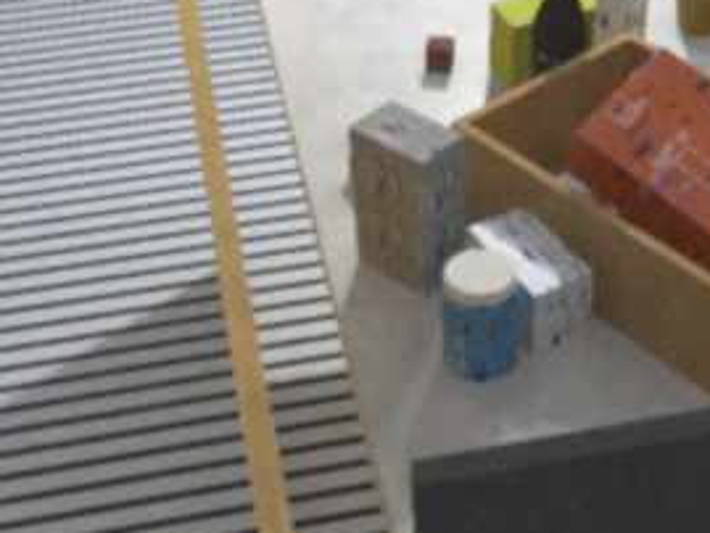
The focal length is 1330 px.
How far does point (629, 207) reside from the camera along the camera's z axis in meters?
1.237

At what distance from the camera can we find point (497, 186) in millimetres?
1313

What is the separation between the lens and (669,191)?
119.9cm

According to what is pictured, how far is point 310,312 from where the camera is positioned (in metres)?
2.243

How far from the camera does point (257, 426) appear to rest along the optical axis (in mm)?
861

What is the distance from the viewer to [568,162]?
4.123ft

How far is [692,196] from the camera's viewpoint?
1.199 m
